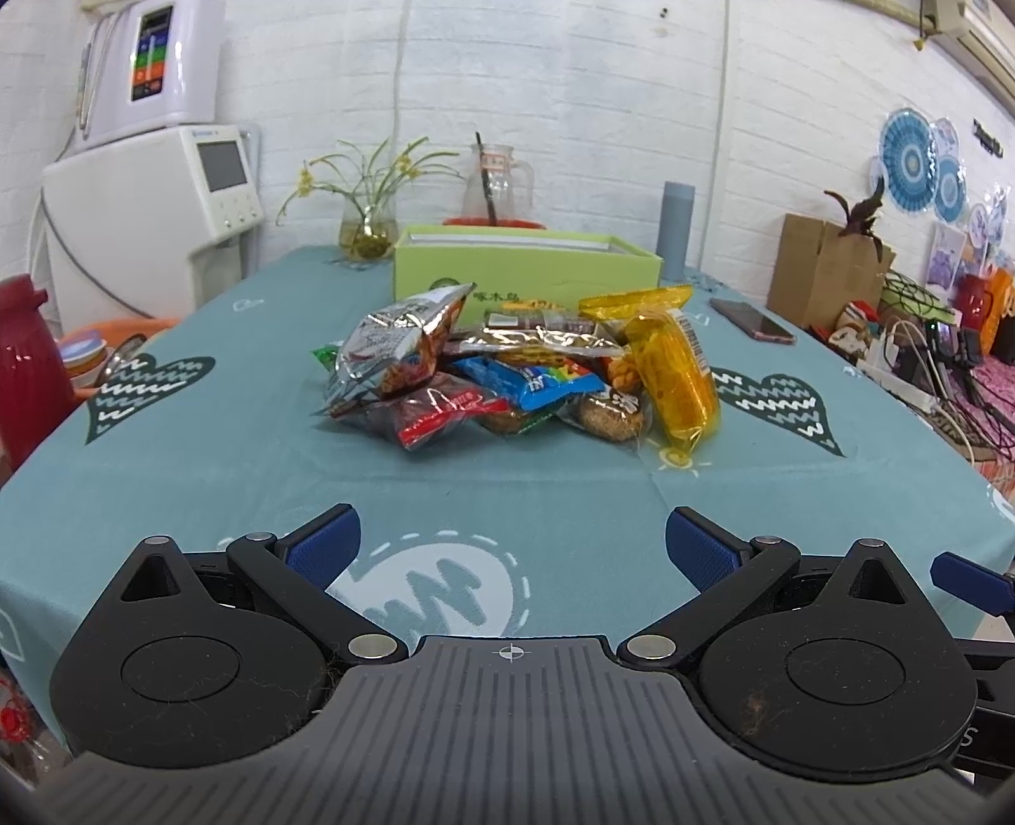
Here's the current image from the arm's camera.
Assuming the axes x right, y down, z forward, what is the location of the yellow packet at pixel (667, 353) in metres relative to the camera? (0.103, -0.030, 0.316)
